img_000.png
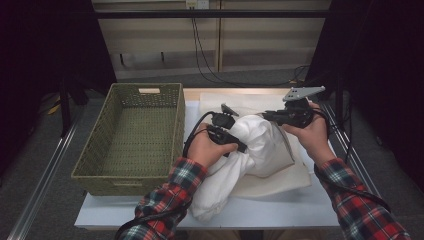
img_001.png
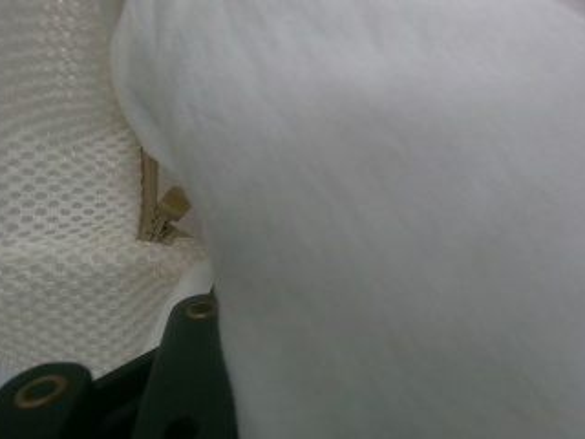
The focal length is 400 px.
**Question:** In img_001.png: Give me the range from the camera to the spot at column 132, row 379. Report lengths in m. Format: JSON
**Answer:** {"answer_m": 0.07}

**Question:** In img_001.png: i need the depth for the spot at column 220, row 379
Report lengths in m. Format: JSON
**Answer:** {"answer_m": 0.06}

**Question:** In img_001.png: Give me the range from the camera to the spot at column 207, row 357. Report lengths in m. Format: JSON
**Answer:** {"answer_m": 0.07}

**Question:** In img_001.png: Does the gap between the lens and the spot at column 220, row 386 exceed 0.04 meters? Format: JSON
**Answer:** {"answer": true}

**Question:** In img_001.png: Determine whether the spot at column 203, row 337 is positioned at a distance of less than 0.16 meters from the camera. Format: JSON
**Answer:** {"answer": true}

